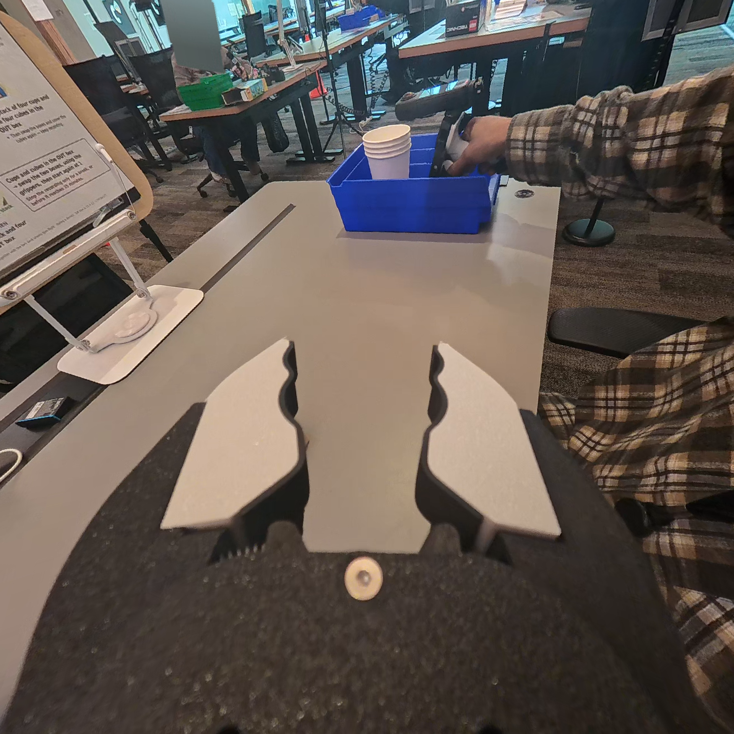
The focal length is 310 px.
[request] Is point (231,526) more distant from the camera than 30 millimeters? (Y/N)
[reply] Y.
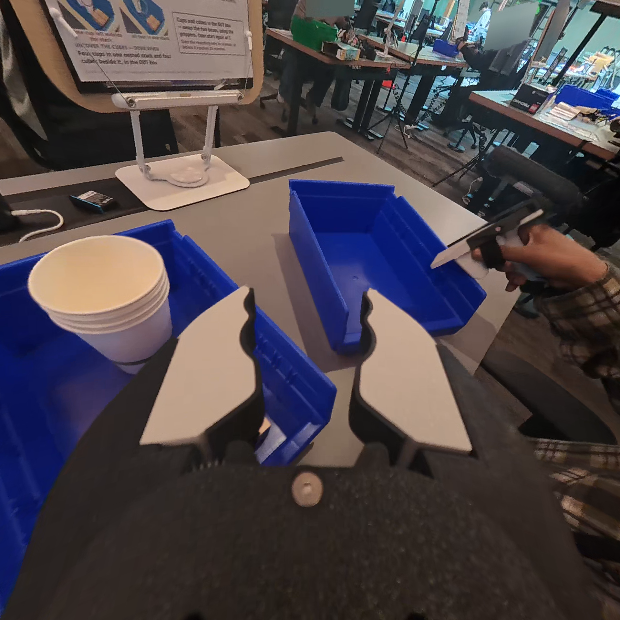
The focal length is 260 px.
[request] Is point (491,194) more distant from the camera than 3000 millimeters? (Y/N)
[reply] N.
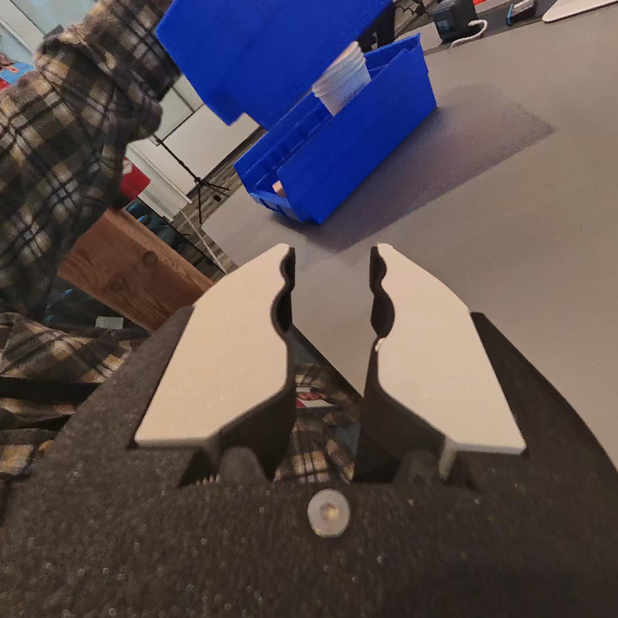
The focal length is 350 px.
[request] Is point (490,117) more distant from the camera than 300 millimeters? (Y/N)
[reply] Y.
